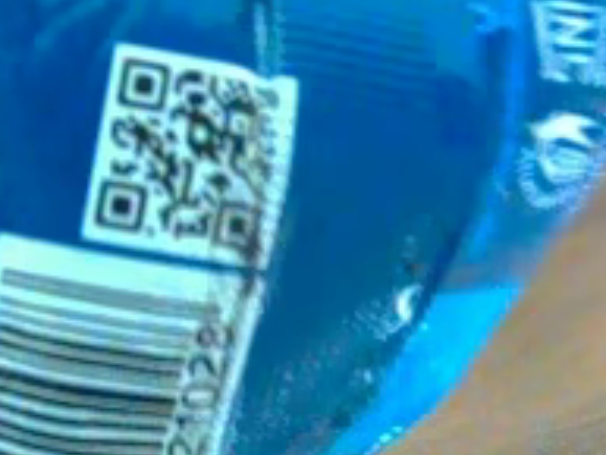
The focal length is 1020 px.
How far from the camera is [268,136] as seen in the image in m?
0.070

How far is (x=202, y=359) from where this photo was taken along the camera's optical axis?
0.070 meters

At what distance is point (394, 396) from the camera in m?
0.087

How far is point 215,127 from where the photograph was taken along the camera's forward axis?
67 millimetres

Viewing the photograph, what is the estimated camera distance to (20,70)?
63 millimetres

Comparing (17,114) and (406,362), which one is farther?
(406,362)

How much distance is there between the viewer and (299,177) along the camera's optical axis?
7.2cm

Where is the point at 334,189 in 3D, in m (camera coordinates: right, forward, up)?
(0.002, 0.074, 0.003)

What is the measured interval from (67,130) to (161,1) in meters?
0.010

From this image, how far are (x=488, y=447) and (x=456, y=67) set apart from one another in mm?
74

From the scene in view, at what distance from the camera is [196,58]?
6.6 centimetres

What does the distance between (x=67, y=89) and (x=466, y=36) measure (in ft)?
0.096

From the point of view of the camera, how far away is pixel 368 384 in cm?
8.3

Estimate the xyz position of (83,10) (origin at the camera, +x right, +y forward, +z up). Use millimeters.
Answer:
(-14, 64, 14)

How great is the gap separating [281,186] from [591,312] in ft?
0.276

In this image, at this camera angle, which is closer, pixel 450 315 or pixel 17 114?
pixel 17 114

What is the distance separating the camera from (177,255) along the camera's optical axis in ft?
0.221

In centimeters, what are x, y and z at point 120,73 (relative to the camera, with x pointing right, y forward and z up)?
(-1.2, 6.5, 1.0)

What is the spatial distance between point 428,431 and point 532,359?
0.018m
